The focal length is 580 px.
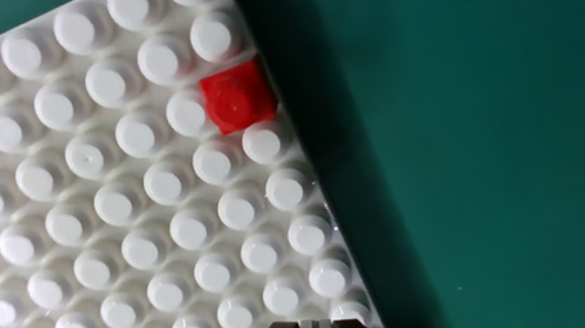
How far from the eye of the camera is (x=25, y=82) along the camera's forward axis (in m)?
0.347

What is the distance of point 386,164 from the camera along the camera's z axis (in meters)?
0.386

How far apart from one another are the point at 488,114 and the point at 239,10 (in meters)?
0.173

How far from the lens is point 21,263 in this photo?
367 mm

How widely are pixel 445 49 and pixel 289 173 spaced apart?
0.416 ft

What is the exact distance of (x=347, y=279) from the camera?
370 millimetres

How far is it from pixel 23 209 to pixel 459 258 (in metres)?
0.289

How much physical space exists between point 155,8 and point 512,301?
31.3cm

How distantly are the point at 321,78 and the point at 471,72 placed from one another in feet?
0.318

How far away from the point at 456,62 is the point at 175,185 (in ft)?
0.633

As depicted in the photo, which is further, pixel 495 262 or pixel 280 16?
pixel 495 262

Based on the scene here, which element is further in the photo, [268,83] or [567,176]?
[567,176]

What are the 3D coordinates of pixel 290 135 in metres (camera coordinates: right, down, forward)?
(-0.001, -0.018, 0.361)

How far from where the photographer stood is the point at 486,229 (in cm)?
39.9

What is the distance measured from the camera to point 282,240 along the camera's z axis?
374 millimetres

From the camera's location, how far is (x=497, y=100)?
0.375m

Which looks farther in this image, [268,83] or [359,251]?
[359,251]

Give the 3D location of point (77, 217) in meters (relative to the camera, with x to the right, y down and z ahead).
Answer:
(-0.131, 0.033, 0.362)

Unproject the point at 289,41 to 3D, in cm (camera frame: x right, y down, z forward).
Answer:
(-0.2, -7.6, 36.4)

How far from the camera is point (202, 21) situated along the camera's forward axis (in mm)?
332

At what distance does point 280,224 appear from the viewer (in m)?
0.374
